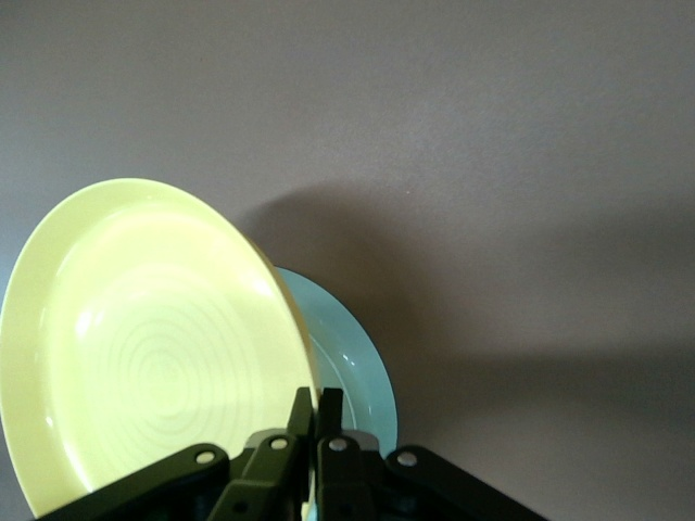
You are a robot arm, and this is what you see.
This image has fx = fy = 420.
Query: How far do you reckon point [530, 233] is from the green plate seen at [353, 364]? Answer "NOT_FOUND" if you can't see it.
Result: Close to 12.2 centimetres.
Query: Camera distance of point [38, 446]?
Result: Its depth is about 18.4 centimetres.
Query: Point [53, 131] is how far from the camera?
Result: I'd estimate 35.7 centimetres.
